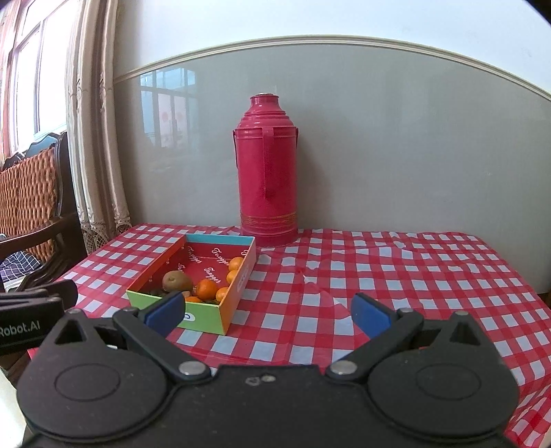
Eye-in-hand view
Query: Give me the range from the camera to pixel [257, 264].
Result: Its depth is about 54.2 centimetres.
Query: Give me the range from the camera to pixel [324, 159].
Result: Its depth is about 65.5 centimetres.
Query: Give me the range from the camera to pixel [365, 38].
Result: Its depth is about 50.0 centimetres.
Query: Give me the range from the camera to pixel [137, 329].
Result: Its depth is about 7.2 centimetres.
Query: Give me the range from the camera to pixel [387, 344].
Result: Its depth is about 6.6 centimetres.
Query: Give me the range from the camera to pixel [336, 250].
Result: Its depth is about 58.2 centimetres.
